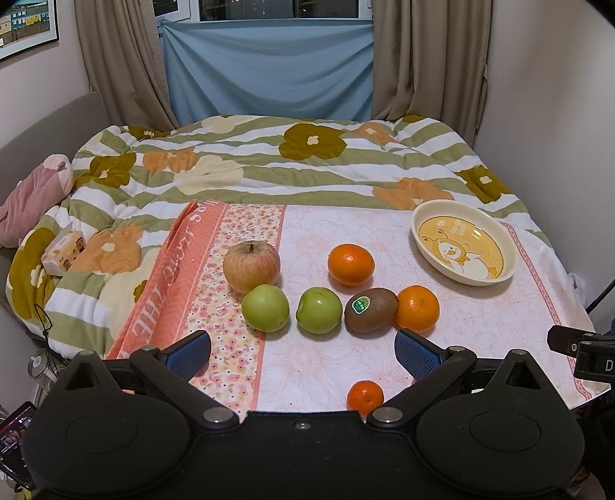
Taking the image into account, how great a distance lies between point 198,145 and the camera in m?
1.090

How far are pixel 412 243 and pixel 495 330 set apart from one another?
0.195 metres

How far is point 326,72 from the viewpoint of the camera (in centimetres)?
129.3

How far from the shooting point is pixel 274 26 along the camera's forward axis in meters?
1.099

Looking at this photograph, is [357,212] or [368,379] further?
[357,212]

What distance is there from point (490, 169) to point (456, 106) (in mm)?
392

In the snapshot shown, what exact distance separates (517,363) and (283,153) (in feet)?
3.474

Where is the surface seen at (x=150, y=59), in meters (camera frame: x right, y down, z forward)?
(-0.792, -1.078, 1.031)

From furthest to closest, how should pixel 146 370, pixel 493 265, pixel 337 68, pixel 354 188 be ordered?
1. pixel 337 68
2. pixel 354 188
3. pixel 493 265
4. pixel 146 370

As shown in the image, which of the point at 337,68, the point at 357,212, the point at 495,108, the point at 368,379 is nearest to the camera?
the point at 368,379

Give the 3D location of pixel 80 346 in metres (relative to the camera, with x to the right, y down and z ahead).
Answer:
(-0.551, 0.196, 0.534)

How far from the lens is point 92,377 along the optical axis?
0.236 feet

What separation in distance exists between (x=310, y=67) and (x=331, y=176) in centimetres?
86.4

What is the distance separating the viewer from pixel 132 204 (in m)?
0.870

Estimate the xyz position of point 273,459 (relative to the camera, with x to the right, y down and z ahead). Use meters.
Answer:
(-0.006, 0.038, 0.048)

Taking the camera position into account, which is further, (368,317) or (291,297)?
(291,297)

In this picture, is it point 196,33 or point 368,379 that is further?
point 196,33

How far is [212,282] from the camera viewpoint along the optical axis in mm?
391

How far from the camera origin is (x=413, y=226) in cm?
42.0

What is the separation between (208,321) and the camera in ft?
1.143

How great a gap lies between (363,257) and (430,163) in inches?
30.59

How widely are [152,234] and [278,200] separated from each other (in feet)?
1.301

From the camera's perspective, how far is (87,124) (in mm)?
1013
